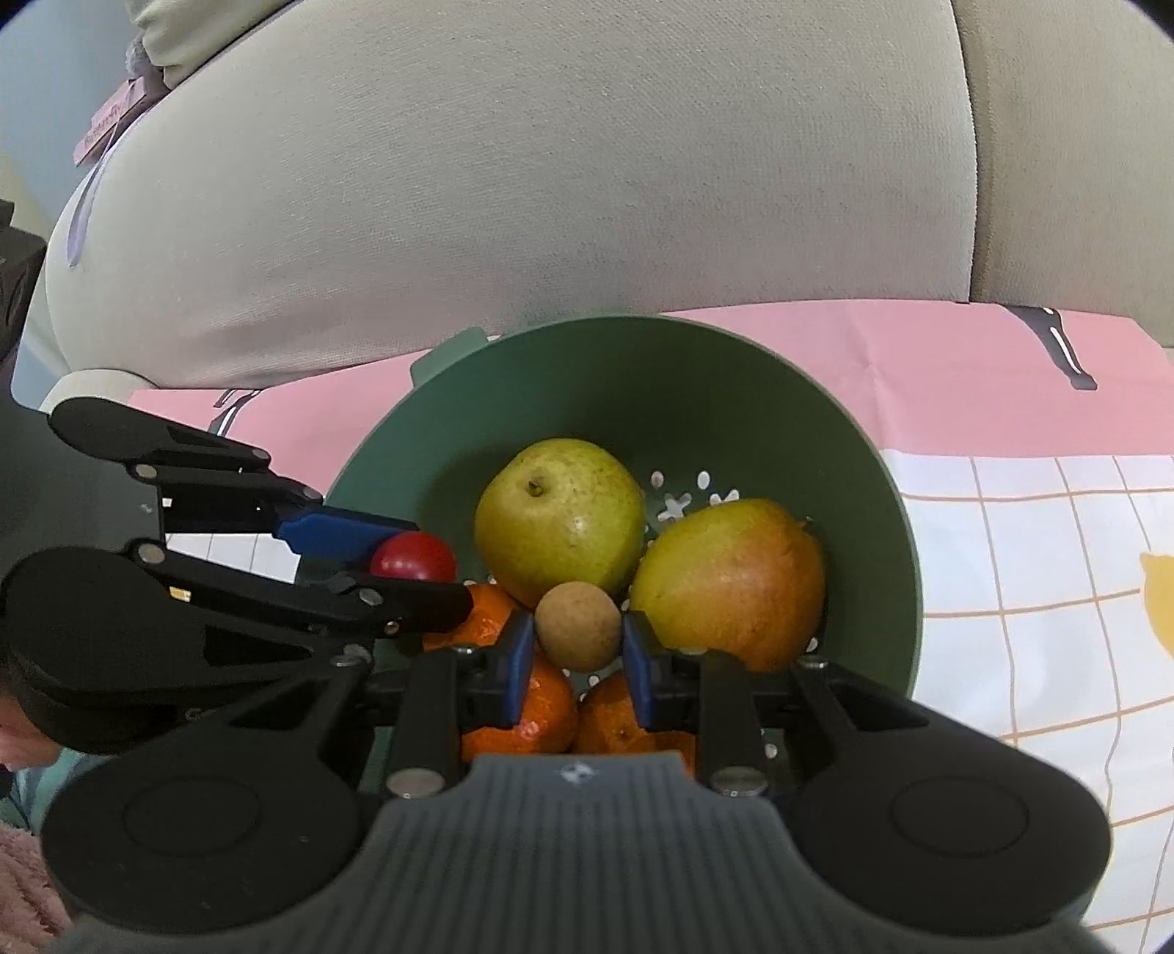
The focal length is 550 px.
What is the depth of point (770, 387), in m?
0.146
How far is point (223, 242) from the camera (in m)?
0.304
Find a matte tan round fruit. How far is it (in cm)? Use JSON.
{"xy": [577, 626], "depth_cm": 12.9}
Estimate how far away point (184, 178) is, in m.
0.276
